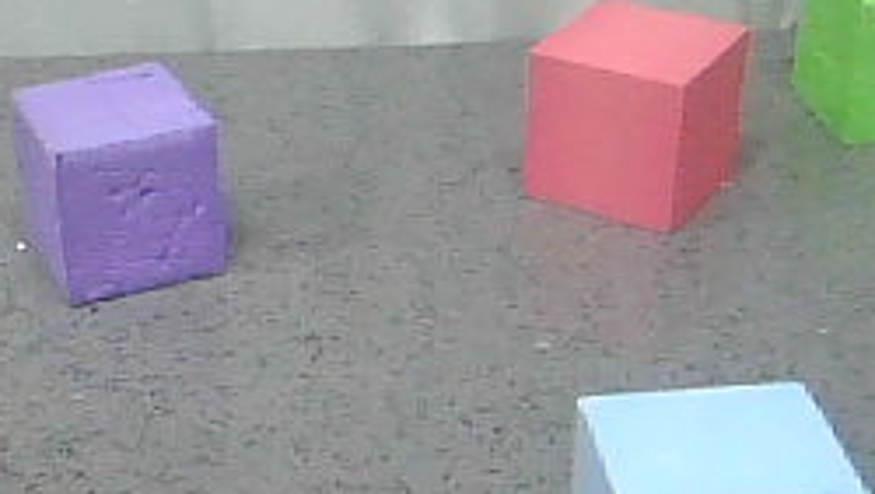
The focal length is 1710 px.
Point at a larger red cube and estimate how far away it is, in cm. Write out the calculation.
Position in the image: (638, 85)
Endpoints: (624, 223), (642, 6)
Size in pixels = √((642 - 624)² + (223 - 6)²) = 218 px
True size ≈ 8.2 cm
Distance from the camera = focal length × true size / size in pixels = 1710 × 8.2 / 218 = 64.3 cm
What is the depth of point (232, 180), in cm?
67.6
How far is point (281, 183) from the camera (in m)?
0.674
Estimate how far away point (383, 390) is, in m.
0.550
